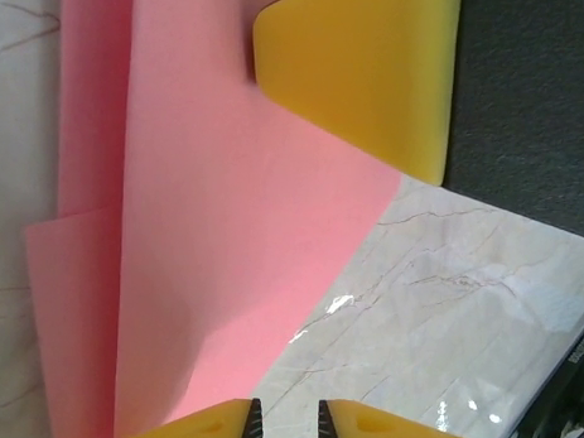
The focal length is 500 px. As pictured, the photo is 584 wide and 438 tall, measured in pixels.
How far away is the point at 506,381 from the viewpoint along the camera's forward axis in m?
0.274

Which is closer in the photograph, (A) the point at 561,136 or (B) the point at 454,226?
(A) the point at 561,136

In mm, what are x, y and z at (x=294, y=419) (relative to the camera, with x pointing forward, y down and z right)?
(137, 56, 1)

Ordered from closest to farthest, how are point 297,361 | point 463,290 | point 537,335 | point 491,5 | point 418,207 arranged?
point 491,5 < point 297,361 < point 418,207 < point 463,290 < point 537,335

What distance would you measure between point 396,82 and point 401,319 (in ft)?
0.368

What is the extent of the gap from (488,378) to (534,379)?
0.093m

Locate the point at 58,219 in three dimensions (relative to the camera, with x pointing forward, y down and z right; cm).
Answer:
(7.7, 0.0, -3.6)

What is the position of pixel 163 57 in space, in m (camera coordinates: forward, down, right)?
(0.082, -0.027, -0.021)

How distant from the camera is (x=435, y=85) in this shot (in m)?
0.068

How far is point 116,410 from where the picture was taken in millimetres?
93

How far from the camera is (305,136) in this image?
111 mm

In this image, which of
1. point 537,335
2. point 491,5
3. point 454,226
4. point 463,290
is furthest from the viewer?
point 537,335

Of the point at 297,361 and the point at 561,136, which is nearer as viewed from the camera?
the point at 561,136

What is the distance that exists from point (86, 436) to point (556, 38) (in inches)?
3.88

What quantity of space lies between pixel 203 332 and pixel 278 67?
0.182 ft

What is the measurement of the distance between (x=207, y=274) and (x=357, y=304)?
0.192ft

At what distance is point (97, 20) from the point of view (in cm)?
7.4

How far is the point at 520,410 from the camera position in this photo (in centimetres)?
31.4

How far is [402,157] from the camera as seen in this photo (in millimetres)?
74

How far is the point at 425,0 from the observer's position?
65 millimetres

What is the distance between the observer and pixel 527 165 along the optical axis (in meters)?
0.069

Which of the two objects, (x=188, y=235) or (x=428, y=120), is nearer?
(x=428, y=120)
